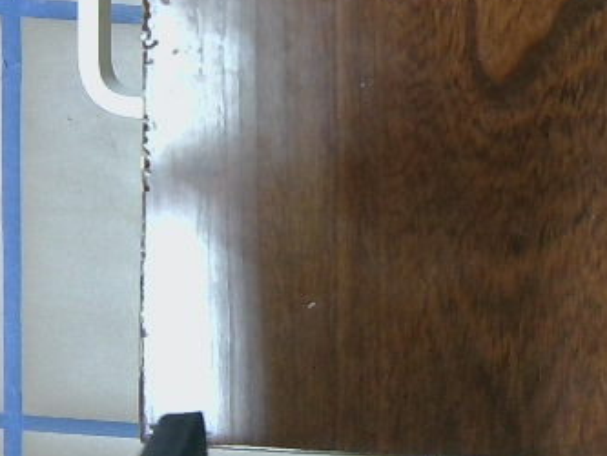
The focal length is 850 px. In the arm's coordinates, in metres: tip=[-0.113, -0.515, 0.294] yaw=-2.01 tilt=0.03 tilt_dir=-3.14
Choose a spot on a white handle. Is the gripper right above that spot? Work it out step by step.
White handle: at (110, 95)
Spot straight below the gripper: (433, 273)
Gap right in the picture ≈ -0.108 m
Gap up in the picture ≈ 0.050 m
Picture right, in the arm's axes = (cos(yaw), sin(yaw)) = (cos(-2.01), sin(-2.01)) = (-0.425, -0.905)
Picture up, in the arm's axes = (-sin(yaw), cos(yaw)) = (0.905, -0.425)
Move = gap right · picture right + gap up · picture up = -0.108 · (-0.425, -0.905) + 0.050 · (0.905, -0.425) = (0.091, 0.076) m
New position = tip + move = (-0.113, -0.515) + (0.091, 0.076) = (-0.022, -0.439) m
Length of the move = √(0.091² + 0.076²) = 0.119 m
Lined up (within 0.02 m)? 0.119 ≥ 0.02, so no
